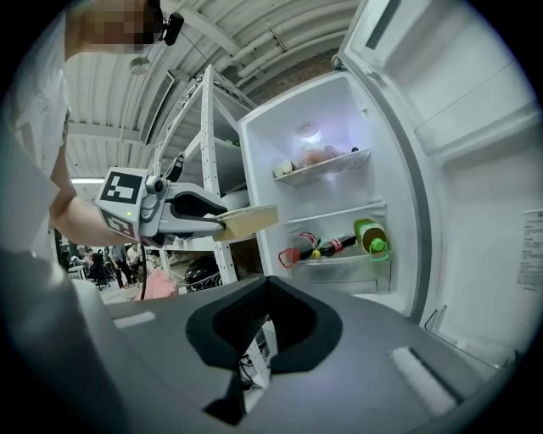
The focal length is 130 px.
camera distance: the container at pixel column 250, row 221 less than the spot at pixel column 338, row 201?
yep

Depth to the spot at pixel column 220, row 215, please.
Somewhere near 20.5 cm.

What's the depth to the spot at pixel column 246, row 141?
Looks like 45.2 cm.

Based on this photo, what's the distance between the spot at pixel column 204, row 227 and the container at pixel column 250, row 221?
7.6 cm

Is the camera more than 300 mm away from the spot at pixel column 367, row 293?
yep

